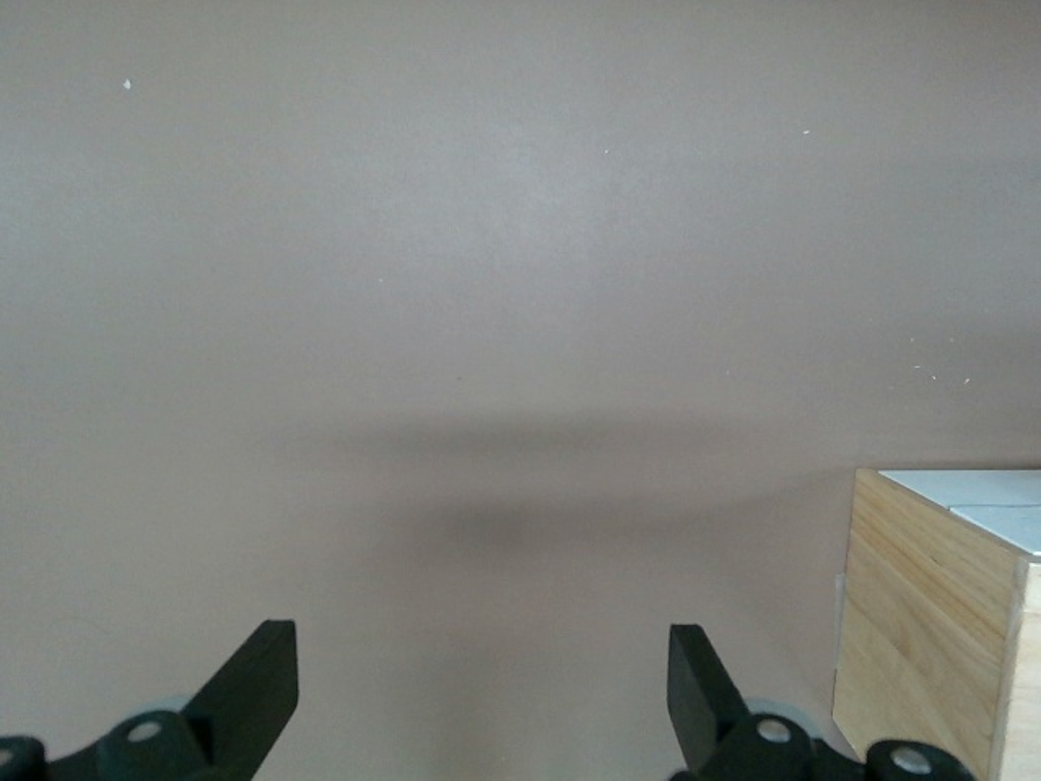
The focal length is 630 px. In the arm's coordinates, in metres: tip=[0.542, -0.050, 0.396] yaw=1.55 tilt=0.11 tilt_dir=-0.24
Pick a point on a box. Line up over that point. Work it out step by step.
Box: pixel (937, 666)
Going straight down, the gripper lands at: (524, 378)
Gap right in the picture: about 0.298 m
Gap up in the picture: about -0.192 m
Picture right, in the arm's axes = (cos(yaw), sin(yaw)) = (cos(1.55), sin(1.55)) = (0.021, 1.000)
Picture up, in the arm's axes = (-sin(yaw), cos(yaw)) = (-1.000, 0.021)
Move = gap right * picture right + gap up * picture up = 0.298 * (0.021, 1.000) + (-0.192) * (-1.000, 0.021) = (0.198, 0.294) m
Target = tip + move = (0.542, -0.050) + (0.198, 0.294) = (0.740, 0.244) m
Distance to move = sqrt(0.198^2 + 0.294^2) = 0.354 m
Lined up already (within 0.02 m)? 0.354 >= 0.02, so no
